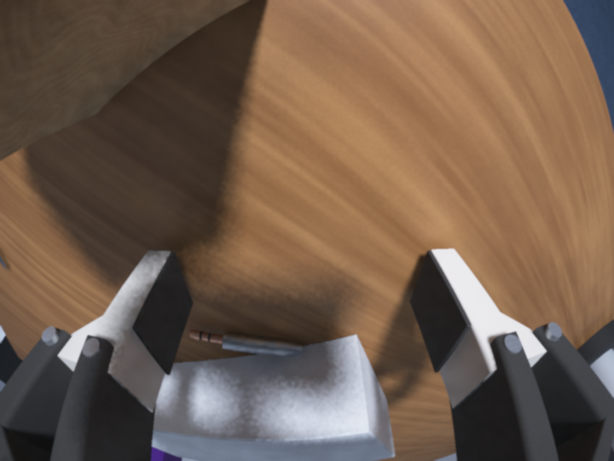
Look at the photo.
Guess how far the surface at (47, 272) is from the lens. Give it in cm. 8.5 cm
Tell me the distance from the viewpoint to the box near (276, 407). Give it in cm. 8.3 cm
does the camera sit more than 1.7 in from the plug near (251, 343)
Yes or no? yes
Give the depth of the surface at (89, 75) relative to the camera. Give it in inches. 1.2 in
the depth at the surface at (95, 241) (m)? 0.074 m
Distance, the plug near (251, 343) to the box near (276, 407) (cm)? 2.6 cm
